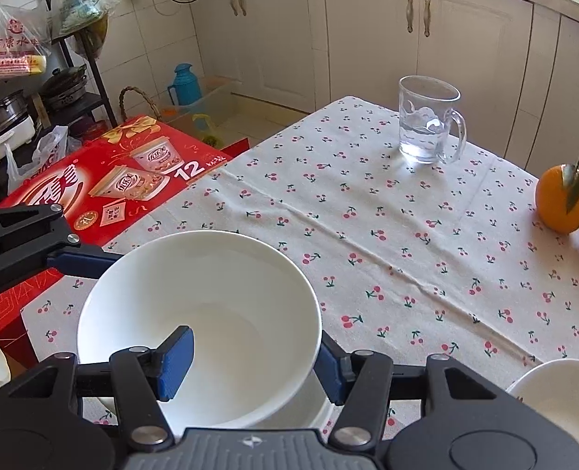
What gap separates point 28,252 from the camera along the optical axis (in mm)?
138

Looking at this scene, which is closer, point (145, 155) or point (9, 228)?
point (9, 228)

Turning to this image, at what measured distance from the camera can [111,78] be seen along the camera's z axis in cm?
140.0

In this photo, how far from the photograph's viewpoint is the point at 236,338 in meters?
0.161

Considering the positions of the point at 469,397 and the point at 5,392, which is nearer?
the point at 5,392

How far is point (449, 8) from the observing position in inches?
32.18

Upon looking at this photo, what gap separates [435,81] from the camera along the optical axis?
0.397m

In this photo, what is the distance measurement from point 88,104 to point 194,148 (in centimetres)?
95.4

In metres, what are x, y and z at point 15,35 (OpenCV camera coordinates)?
(-0.852, -0.675, 0.706)

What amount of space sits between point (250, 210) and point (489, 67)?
0.977 m

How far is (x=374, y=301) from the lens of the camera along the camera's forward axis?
286 millimetres

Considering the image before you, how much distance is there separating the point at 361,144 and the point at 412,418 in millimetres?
355

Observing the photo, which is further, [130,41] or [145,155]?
[130,41]

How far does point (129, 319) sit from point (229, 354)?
5.1cm

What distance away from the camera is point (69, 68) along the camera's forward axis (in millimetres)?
1106

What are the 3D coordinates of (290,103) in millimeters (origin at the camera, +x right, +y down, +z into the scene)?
(16, -621, 1557)

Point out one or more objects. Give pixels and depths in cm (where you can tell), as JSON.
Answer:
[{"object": "plate", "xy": [317, 406]}, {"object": "mug", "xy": [431, 126], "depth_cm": 38.5}]

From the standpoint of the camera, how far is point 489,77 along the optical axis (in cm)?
87.7
